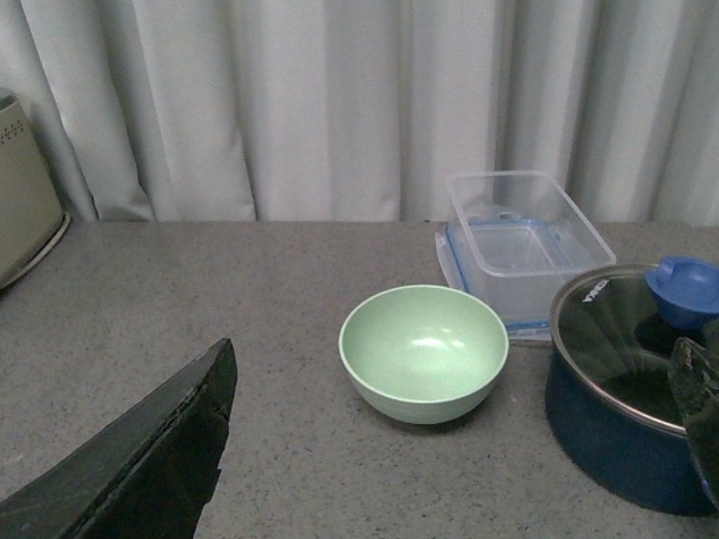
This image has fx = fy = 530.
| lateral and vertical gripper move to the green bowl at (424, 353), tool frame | right by 13 millimetres; down by 259 millimetres |
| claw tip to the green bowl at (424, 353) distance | 381 millimetres |
